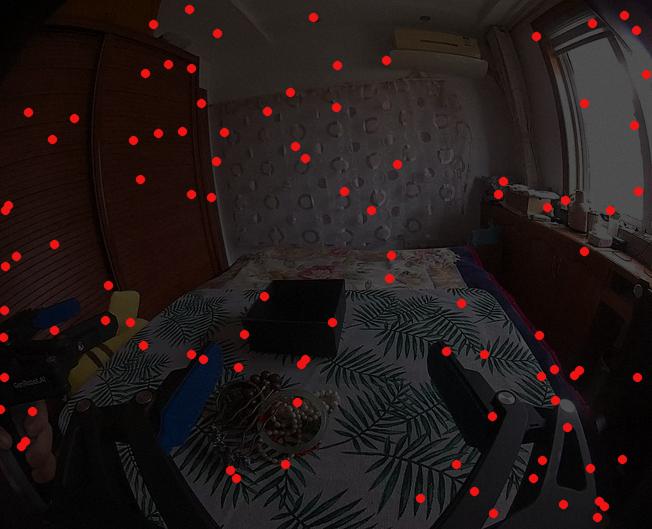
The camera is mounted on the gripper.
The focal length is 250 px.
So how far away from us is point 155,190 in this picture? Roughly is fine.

3 feet, roughly.

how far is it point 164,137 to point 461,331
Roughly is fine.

roughly 5 feet

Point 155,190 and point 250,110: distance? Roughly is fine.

It's about 5 feet.

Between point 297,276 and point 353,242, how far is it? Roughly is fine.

4 feet

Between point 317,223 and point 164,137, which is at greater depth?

Point 317,223 is the farther one.

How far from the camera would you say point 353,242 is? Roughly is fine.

Looks like 7 feet.

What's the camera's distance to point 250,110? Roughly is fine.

Point 250,110 sits about 6 feet away.

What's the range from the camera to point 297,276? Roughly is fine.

The camera is 4 feet from point 297,276.

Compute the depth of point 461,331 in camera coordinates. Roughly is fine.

1 foot.

